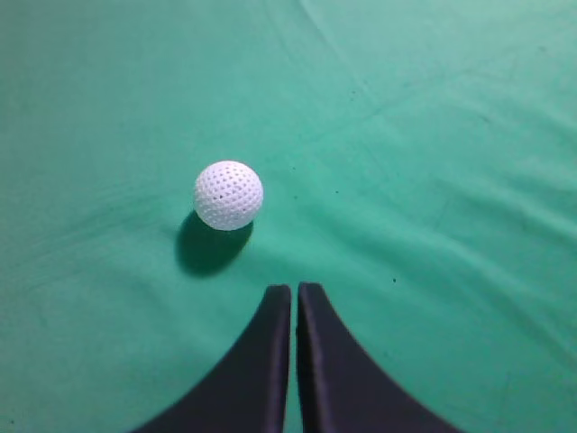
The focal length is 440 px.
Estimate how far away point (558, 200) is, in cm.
27.9
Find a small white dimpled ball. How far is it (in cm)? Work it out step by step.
Position in the image: (229, 193)
Edge pixels: (228, 161), (228, 230)
Apparent size = 230 - 161 = 69 px
Physical size ≈ 3.9 cm
Depth = focal length · physical size / apparent size = 440 · 3.9 / 69 = 24.9 cm
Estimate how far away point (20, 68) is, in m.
0.319
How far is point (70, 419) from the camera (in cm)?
23.0
